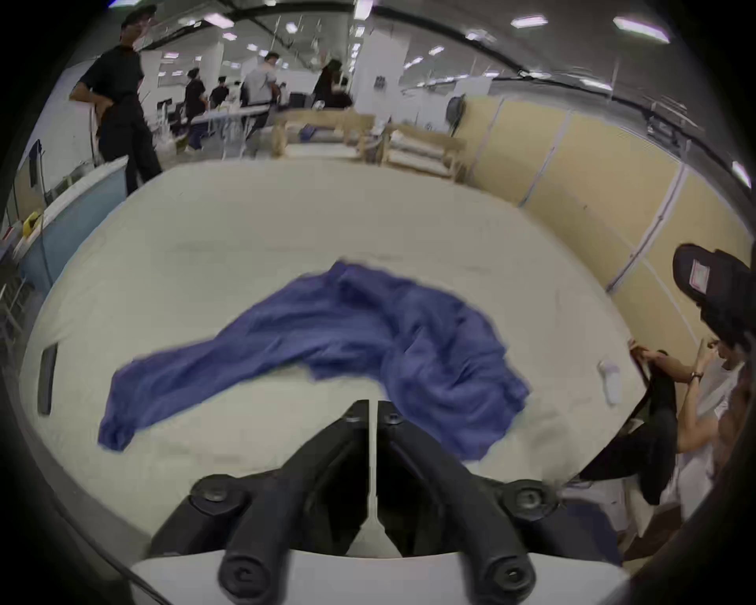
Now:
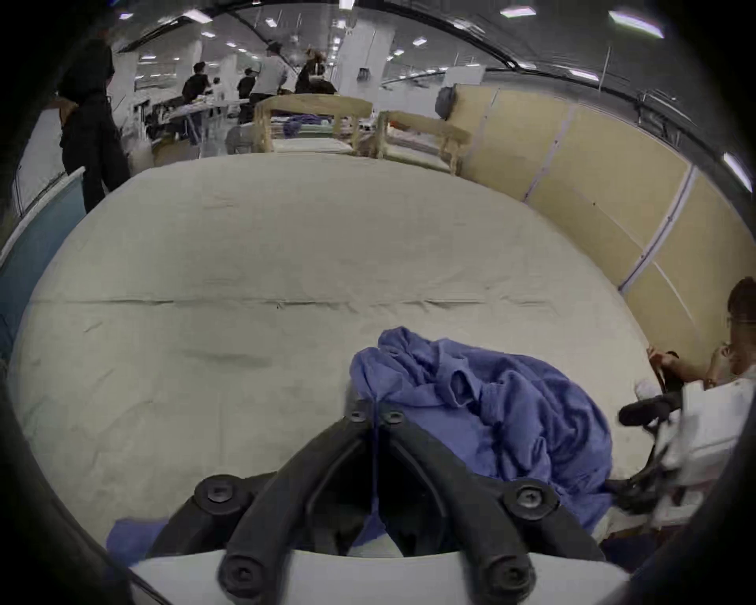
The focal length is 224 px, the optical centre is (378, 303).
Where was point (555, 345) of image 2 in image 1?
[488, 301]
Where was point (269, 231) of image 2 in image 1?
[279, 214]
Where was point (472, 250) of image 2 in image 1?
[429, 232]
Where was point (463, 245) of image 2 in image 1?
[422, 228]
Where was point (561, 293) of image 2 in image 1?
[514, 270]
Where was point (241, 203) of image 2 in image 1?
[261, 196]
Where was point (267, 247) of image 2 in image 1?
[277, 223]
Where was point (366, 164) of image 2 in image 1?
[363, 169]
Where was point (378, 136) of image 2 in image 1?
[383, 145]
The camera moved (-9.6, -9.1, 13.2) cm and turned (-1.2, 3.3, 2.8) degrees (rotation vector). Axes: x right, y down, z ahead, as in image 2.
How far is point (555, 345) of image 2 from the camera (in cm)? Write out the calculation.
In image 1: (488, 301)
Lens distortion: too large to triangulate
Depth: about 28.5 cm
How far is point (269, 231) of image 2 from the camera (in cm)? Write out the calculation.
In image 1: (279, 214)
Lens distortion: too large to triangulate
Depth: about 30.6 cm
